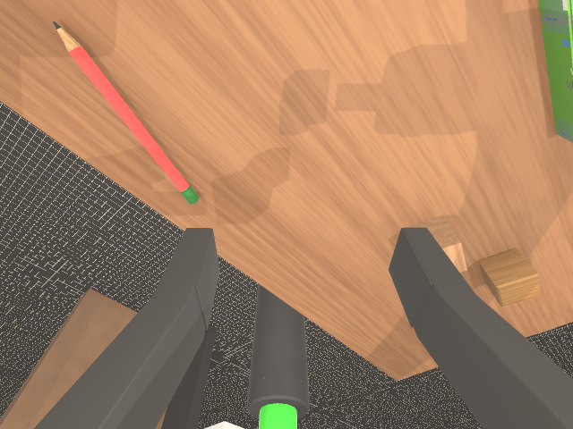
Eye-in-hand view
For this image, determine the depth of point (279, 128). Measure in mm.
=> 196 millimeters from the camera.
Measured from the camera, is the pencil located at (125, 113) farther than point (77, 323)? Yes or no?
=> No.
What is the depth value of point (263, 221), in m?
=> Around 0.242 meters.
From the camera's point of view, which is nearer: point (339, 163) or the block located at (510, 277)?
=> Point (339, 163) is closer.
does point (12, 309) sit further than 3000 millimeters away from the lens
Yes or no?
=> No.
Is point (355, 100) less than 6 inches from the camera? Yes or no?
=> No.
